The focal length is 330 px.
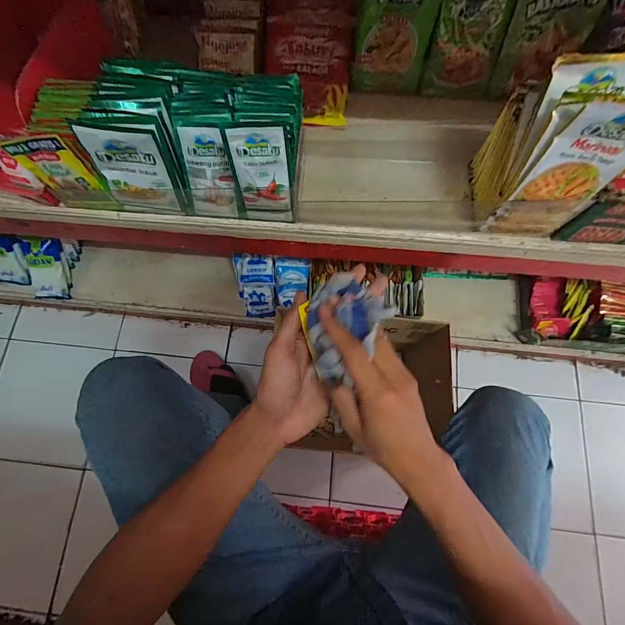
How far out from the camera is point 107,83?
353 millimetres

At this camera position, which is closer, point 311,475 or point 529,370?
point 311,475

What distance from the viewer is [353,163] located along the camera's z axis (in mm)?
444

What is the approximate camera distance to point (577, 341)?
0.76 meters

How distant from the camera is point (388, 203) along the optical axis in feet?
1.43

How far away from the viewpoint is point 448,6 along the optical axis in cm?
43.5

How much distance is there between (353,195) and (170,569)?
45.2 cm

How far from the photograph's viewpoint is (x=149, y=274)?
834 millimetres

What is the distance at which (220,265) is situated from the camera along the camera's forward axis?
88.9cm

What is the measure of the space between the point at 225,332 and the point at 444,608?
0.70 metres

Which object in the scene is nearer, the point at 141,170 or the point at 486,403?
the point at 141,170

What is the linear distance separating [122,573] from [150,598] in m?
0.04

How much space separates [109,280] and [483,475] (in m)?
0.91

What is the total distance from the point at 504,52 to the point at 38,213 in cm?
63.3

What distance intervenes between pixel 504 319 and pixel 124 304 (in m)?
0.96

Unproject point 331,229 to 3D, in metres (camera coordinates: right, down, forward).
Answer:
(0.022, -0.101, 0.416)

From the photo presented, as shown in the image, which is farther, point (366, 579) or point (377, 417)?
point (366, 579)

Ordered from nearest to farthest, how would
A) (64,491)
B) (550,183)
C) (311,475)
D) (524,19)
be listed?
(550,183)
(524,19)
(311,475)
(64,491)

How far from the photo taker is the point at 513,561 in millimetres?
284

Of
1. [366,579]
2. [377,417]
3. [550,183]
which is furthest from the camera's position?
[366,579]

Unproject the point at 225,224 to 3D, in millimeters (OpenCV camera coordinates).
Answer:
(-112, -110, 416)

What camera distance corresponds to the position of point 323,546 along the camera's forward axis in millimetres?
403

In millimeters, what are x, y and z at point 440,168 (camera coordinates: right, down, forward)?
(166, -188, 454)
